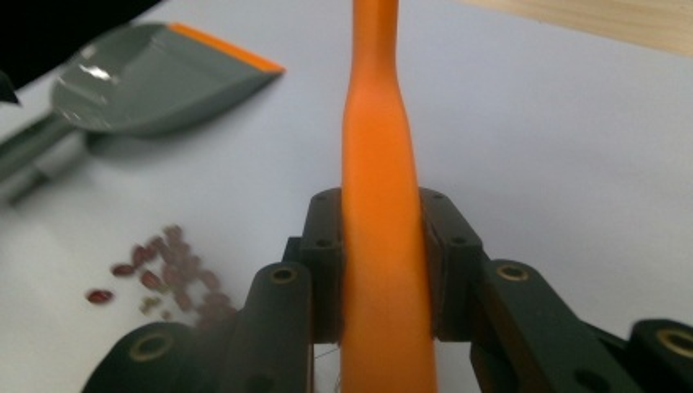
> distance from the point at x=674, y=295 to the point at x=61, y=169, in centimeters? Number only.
40.5
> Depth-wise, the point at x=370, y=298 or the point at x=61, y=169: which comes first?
point at x=370, y=298
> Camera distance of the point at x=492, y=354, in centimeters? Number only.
6.6
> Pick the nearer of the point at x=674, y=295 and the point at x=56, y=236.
point at x=674, y=295
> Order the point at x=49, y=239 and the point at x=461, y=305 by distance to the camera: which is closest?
point at x=461, y=305
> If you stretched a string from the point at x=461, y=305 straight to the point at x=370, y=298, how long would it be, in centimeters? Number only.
1.9
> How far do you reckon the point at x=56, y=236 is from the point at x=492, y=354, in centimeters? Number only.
29.3
